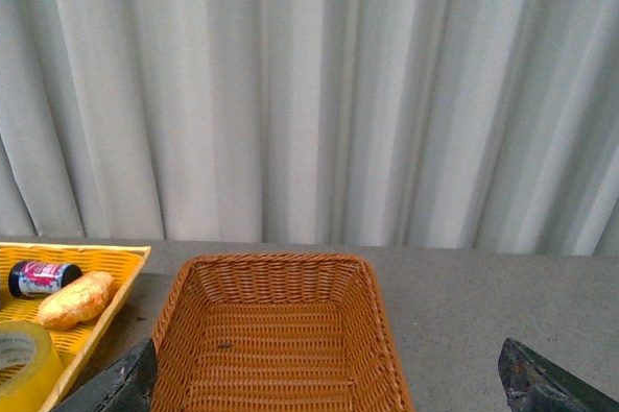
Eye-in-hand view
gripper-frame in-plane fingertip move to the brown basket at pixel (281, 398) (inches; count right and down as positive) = [-0.5, 10.2]
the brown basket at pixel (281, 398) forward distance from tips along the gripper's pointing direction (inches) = 8.3
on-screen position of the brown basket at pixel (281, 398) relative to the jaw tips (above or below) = below
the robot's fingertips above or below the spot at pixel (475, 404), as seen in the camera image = above
